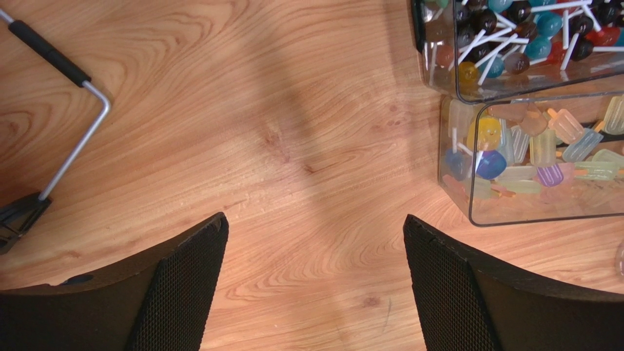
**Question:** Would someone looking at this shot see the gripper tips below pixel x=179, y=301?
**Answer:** no

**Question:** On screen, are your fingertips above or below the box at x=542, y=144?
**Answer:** below

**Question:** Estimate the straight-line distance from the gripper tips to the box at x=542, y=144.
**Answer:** around 20.0 centimetres

